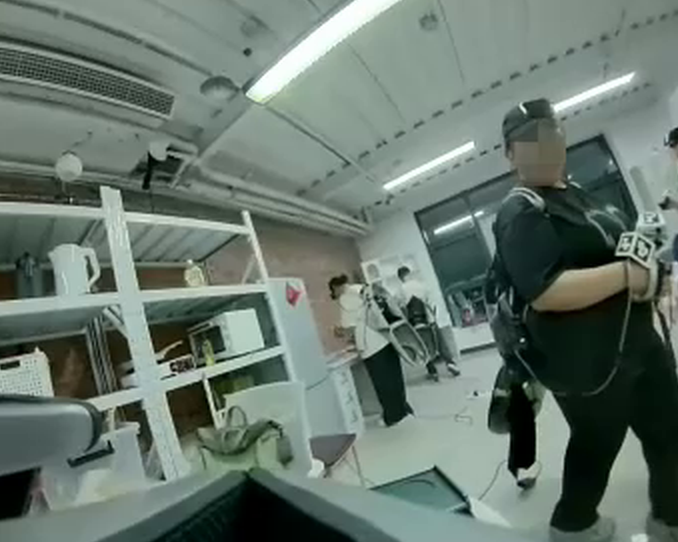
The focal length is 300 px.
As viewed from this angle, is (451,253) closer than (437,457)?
No

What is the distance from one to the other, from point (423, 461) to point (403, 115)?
3176 millimetres

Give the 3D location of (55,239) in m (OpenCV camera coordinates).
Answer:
(-1.353, -0.218, 1.063)

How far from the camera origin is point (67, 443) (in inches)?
3.00

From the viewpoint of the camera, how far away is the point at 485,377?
3.315 meters

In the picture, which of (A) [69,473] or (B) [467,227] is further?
(B) [467,227]

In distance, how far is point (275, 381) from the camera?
6.228 feet

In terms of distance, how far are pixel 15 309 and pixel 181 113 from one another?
1904 mm

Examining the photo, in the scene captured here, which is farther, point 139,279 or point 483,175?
point 483,175

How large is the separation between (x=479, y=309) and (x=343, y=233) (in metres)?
2.419

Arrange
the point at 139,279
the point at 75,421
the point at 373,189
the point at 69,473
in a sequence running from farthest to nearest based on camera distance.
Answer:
the point at 373,189, the point at 139,279, the point at 69,473, the point at 75,421

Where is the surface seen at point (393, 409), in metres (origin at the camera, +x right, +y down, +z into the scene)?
(0.550, 1.254, 2.696)

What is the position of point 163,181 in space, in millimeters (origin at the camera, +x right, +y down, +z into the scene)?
(-1314, -752, 2062)

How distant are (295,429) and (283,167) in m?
2.911

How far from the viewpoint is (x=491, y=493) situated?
1330 millimetres

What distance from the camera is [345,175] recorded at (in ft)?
12.455

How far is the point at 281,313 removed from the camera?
6.587 feet

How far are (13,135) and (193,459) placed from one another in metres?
2.034

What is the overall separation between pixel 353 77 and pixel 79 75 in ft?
6.578

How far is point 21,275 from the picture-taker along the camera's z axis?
0.739 metres

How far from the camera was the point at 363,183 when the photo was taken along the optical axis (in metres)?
4.394

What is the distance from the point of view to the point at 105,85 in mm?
1220

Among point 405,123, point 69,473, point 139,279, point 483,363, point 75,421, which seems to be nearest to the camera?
point 75,421
